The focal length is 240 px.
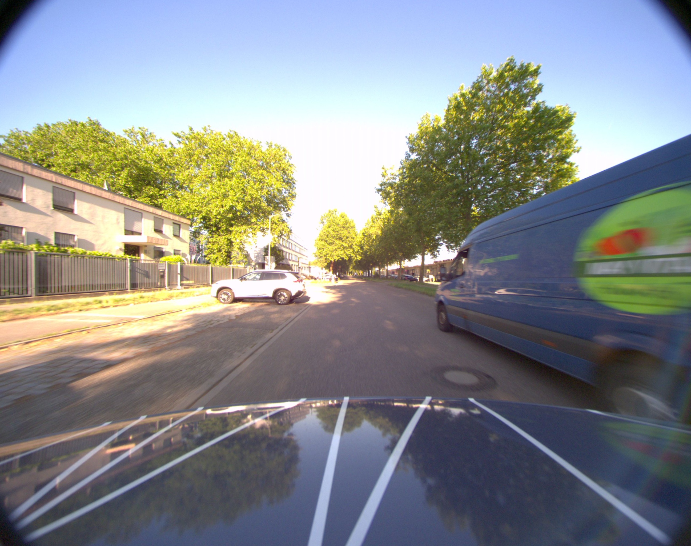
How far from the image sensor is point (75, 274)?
1134cm

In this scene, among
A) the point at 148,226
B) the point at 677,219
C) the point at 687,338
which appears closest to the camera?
the point at 687,338

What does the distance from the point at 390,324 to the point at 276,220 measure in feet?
95.4

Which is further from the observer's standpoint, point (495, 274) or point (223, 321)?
point (223, 321)

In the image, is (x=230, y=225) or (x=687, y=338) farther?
(x=230, y=225)

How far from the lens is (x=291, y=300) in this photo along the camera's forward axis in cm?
1173

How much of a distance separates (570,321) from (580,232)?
3.20 feet

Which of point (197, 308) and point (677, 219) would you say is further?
point (197, 308)

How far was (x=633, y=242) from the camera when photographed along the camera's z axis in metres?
2.12

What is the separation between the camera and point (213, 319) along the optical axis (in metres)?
8.61

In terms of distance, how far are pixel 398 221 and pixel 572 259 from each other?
30828mm

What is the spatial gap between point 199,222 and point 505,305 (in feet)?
118

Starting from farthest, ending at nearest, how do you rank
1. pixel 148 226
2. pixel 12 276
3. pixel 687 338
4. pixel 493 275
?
pixel 148 226
pixel 12 276
pixel 493 275
pixel 687 338

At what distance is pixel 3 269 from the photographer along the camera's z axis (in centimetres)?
904

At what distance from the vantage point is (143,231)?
825 inches

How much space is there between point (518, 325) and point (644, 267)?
60.3 inches

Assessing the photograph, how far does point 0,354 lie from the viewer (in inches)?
178

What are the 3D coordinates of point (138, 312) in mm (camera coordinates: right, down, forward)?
(-7790, 1382, 9062)

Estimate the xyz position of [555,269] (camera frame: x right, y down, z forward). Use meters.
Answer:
(2.47, -0.07, 2.87)

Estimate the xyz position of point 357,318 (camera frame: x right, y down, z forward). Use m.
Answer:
(0.40, 1.59, 8.93)

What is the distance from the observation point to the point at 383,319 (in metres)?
9.75

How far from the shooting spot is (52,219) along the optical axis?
1451 cm

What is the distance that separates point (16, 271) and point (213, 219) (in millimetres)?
23819
